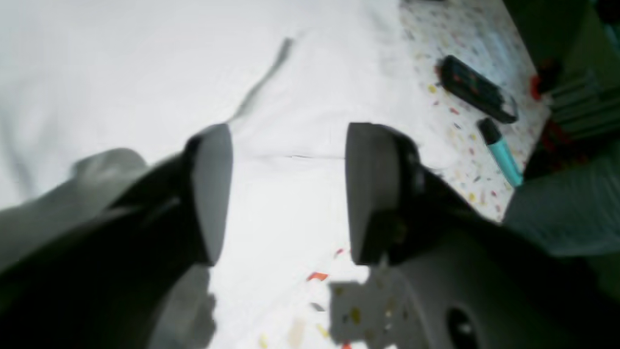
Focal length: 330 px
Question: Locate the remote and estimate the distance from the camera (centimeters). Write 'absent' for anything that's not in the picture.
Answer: (478,99), 45 cm

